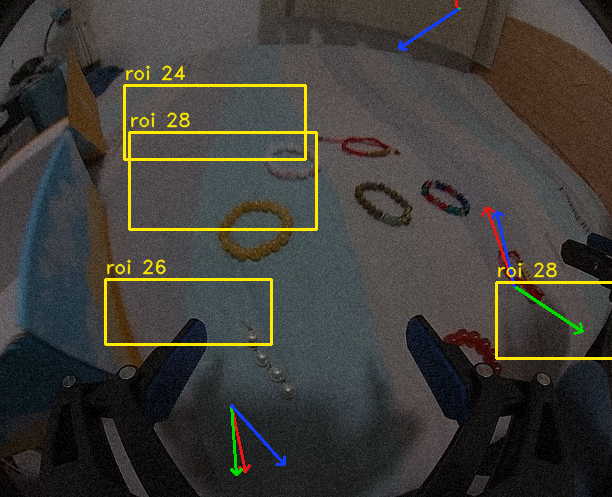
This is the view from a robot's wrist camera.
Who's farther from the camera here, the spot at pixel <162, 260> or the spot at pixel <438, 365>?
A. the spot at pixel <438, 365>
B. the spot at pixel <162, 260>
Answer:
B
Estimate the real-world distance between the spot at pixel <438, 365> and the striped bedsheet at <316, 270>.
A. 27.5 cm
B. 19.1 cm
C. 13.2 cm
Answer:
C
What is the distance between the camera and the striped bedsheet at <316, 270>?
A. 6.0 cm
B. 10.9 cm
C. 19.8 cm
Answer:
C
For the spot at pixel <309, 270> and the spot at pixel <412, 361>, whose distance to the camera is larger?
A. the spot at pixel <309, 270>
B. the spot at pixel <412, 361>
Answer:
A
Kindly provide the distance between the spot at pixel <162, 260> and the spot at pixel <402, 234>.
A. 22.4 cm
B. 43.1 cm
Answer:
A
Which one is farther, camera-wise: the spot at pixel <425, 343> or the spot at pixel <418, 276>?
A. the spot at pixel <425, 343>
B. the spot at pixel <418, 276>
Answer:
B
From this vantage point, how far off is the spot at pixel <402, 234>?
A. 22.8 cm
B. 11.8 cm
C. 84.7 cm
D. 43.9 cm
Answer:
A
